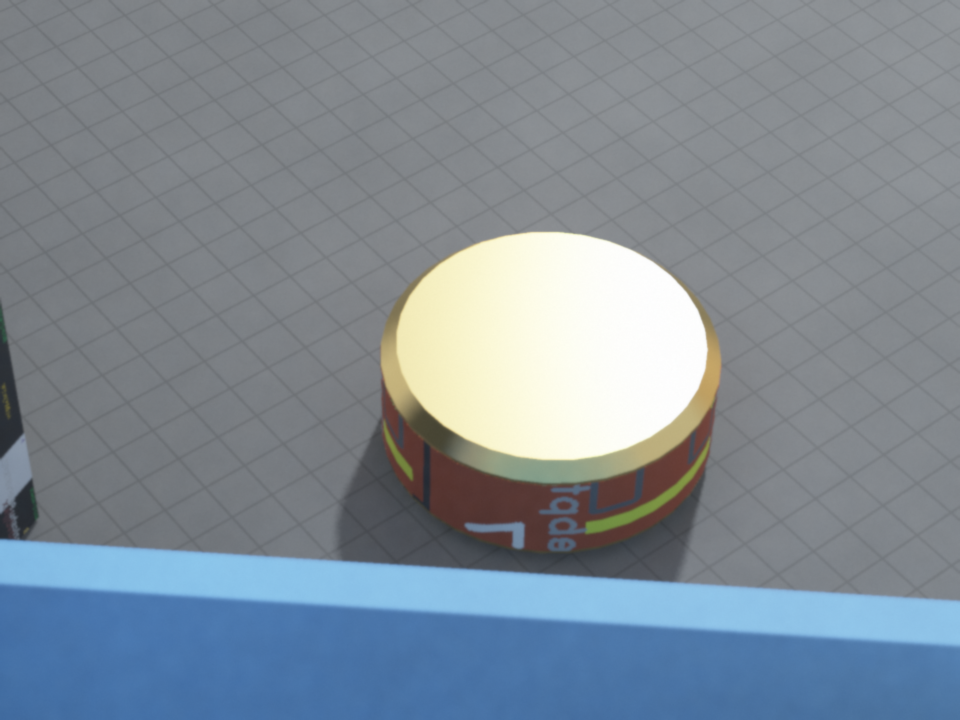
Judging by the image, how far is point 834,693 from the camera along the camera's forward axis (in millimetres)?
407

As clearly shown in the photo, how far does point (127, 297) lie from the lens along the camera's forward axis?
0.68 m

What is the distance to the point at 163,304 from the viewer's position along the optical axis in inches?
26.71

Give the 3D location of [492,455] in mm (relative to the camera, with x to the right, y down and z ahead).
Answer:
(3, 23, 599)

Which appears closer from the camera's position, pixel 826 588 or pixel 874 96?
pixel 826 588

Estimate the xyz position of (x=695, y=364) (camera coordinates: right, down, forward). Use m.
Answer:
(0.053, 0.001, 0.619)

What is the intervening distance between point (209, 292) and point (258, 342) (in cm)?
2.3

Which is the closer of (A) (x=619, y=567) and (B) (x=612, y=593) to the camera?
(B) (x=612, y=593)

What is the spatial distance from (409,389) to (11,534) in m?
0.10

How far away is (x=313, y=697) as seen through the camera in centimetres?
41.8

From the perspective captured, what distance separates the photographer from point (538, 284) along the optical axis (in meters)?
0.64

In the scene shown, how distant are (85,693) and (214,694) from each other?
0.02m

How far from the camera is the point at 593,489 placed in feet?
1.97

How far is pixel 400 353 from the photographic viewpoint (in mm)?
620

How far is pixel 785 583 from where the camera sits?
618 millimetres

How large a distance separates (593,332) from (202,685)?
0.23 meters

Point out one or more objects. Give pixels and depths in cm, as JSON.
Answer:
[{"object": "can", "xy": [548, 392], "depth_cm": 61.2}]

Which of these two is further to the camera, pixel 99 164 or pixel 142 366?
pixel 99 164
